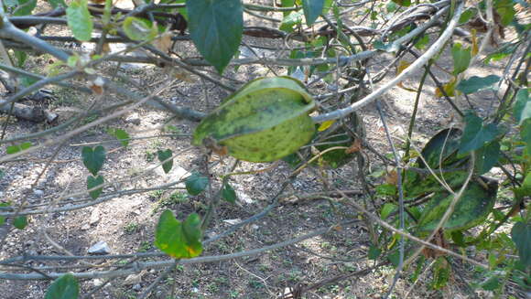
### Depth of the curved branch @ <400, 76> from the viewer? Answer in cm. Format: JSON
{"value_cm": 60.8}

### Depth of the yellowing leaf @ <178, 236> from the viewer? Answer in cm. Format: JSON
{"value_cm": 62.6}

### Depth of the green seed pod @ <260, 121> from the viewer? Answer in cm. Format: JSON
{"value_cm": 60.0}

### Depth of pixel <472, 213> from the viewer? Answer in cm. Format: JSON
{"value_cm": 78.6}

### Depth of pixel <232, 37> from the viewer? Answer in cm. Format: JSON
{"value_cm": 60.8}

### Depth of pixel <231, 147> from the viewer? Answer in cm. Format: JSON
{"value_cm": 60.8}

